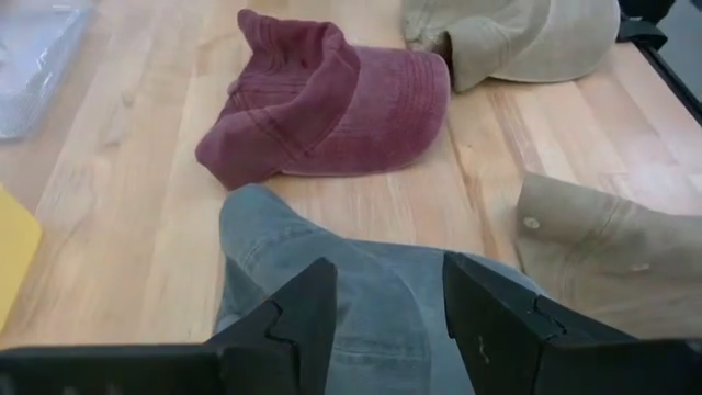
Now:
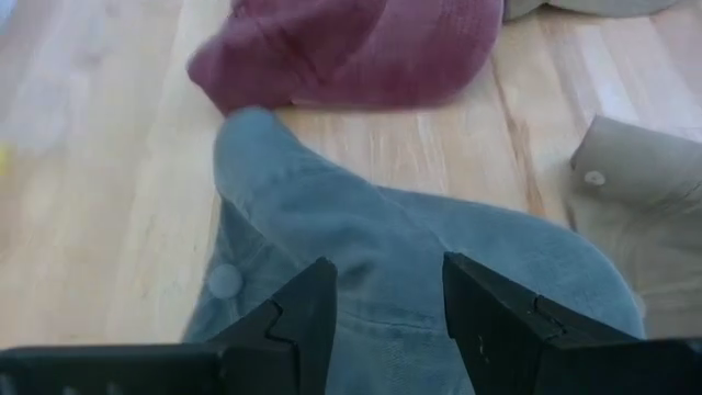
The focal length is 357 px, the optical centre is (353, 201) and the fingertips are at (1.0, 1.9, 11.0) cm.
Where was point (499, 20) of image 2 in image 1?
[448, 96]
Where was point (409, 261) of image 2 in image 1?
[378, 302]
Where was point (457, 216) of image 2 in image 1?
[420, 262]
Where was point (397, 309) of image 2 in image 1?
[367, 340]
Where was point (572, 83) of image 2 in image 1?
[515, 142]
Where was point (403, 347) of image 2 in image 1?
[372, 371]
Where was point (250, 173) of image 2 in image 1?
[250, 238]
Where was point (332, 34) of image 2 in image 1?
[312, 118]
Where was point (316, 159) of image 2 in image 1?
[303, 223]
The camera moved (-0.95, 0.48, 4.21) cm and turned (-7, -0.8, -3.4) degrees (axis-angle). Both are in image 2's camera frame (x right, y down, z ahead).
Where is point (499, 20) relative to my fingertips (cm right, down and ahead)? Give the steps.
Same point in image 1: (448, 96)
Lens distortion: small
With the camera's turn undone = (448, 96) rotated by (7, 0.8, 3.4) degrees = (465, 52)
Parallax in x = 465 − 499 = -34 px
Pixels from centre = 465 − 353 = 112 px
Depth = (focal length × move right − pixels from centre × move ahead) ÷ parallax = (357 × (-0.95) − 112 × 4.21) ÷ (-34) = (-339.15 − 471.52) ÷ (-34) = -810.67 ÷ (-34) = 23.8 cm
Right of the camera ≈ 9.9 cm
Down from the camera ≈ -12.2 cm
Offset = (right, down, depth) − fingertips = (9.9, -12.2, 23.8) − (1.0, 1.9, 11.0) = (8.9, -14.1, 12.8) cm
Would closing now pinch that exact spot? no
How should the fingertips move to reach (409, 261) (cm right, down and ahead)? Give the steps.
Same point in image 1: (378, 302)
Lens distortion: small
With the camera's turn undone = (378, 302) rotated by (7, 0.8, 3.4) degrees = (378, 258)
Parallax in x = 378 − 409 = -31 px
Pixels from centre = 378 − 353 = 25 px
Depth = (focal length × move right − pixels from centre × move ahead) ÷ parallax = (357 × (-0.95) − 25 × 4.21) ÷ (-31) = (-339.15 − 105.25) ÷ (-31) = -444.4 ÷ (-31) = 14.3 cm
Right of the camera = (x − centre x) × depth ÷ focal length = (409 − 353) × 14.3 ÷ 357 = 2.2 cm
Down from the camera = (y − centre y) × depth ÷ focal length = (261 − 201) × 14.3 ÷ 357 = 2.4 cm
Offset = (right, down, depth) − fingertips = (2.2, 2.4, 14.3) − (1.0, 1.9, 11.0) = (1.2, 0.5, 3.3) cm
Would closing now pinch that exact spot? no
